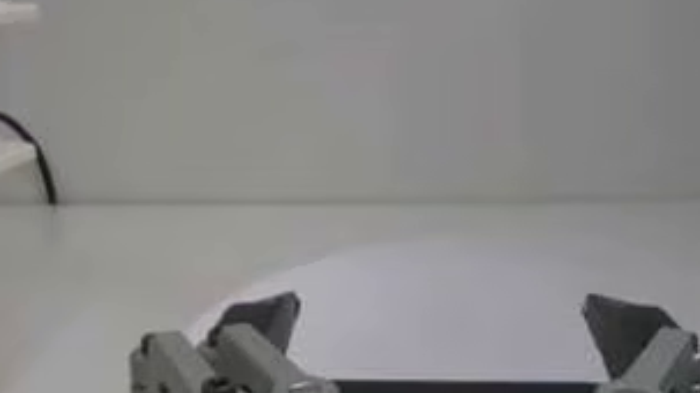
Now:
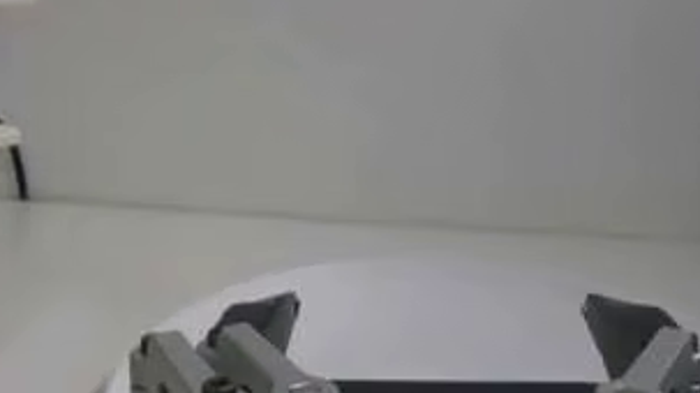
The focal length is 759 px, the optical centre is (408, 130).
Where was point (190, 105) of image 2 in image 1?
[207, 98]
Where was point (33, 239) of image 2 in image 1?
[63, 243]
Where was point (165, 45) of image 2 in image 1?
[176, 40]
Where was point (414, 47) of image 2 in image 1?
[426, 24]
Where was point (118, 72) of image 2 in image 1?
[133, 71]
